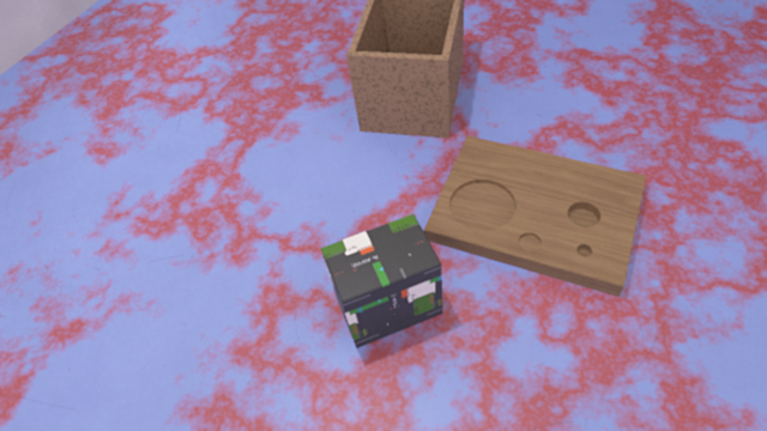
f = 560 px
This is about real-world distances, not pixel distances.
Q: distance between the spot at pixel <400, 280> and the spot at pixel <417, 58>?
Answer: 18.3 centimetres
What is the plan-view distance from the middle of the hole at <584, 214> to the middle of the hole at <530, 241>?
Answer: 4.6 centimetres
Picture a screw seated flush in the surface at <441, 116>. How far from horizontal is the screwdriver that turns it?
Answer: 0 degrees
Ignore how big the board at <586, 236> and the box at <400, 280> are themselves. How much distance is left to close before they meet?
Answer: 2.4 centimetres
